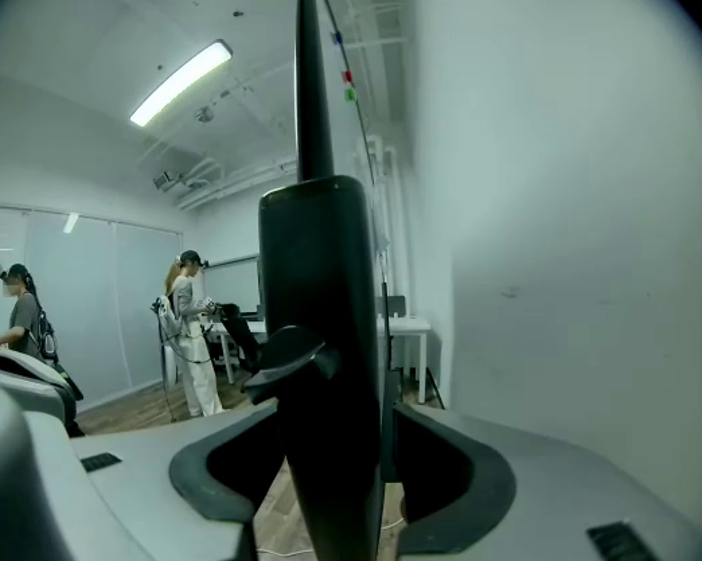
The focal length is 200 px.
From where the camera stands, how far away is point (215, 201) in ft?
9.869

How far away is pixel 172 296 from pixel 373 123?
323.1 cm

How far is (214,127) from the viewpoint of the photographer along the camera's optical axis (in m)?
2.180

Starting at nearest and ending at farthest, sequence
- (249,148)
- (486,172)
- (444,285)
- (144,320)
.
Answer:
(486,172) → (444,285) → (144,320) → (249,148)

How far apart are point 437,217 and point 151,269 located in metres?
3.731

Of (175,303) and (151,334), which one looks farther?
(151,334)

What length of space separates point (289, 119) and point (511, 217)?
307.0 centimetres

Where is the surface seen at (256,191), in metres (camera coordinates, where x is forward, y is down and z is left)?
(2.864, -1.412, 1.443)

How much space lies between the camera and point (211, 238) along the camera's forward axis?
117.77 inches

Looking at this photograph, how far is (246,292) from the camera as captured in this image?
9.533 ft

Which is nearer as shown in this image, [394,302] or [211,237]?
[394,302]

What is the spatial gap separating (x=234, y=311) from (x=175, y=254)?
202.8 cm

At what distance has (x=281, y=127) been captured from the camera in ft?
8.250

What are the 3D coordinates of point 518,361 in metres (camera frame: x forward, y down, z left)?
(0.566, 0.261, -0.585)

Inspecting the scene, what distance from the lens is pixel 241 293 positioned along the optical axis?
114.97 inches

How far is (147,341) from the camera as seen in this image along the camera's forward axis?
6.470 feet

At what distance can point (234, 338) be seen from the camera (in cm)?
183.9

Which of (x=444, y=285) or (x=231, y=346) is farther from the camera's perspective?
(x=231, y=346)

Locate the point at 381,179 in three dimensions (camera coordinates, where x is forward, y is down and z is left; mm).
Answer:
(2507, -1298, -398)

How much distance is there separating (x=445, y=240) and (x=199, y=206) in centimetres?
394.9

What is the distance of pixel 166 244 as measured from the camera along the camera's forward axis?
2.493 m

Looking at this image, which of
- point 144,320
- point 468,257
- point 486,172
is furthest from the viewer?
point 144,320

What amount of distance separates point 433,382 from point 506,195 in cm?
196.6
